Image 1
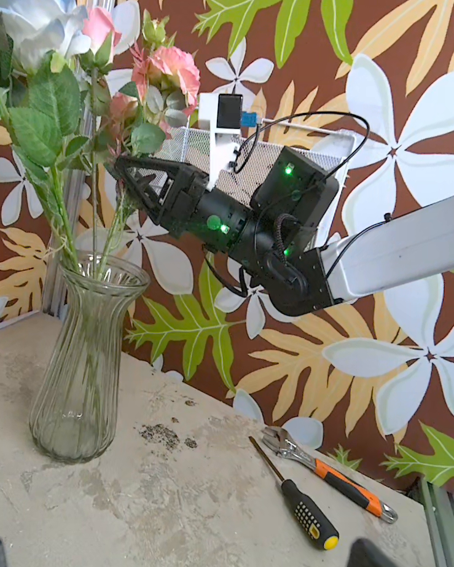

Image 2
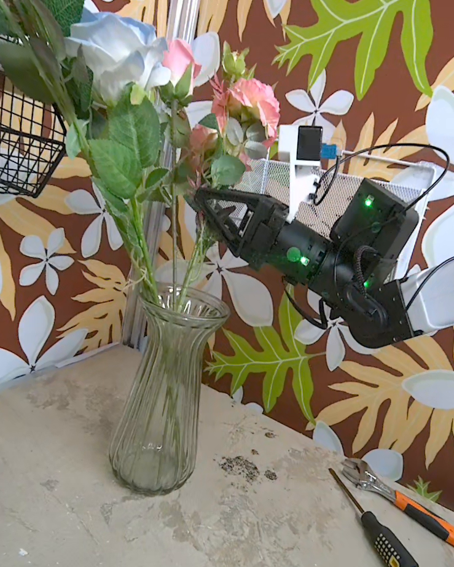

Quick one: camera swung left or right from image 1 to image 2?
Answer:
left
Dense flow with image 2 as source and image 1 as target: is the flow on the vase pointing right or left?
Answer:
left
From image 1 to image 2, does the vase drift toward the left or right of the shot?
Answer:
right
